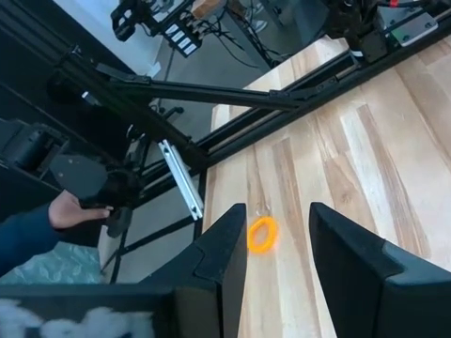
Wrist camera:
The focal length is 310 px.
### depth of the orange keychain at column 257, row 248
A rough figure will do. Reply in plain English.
The orange keychain at column 257, row 248 is at a depth of 42 centimeters.

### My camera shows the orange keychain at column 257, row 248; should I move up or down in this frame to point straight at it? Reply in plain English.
From the wrist cam's viewpoint, getting the tool on the orange keychain at column 257, row 248 means going down.

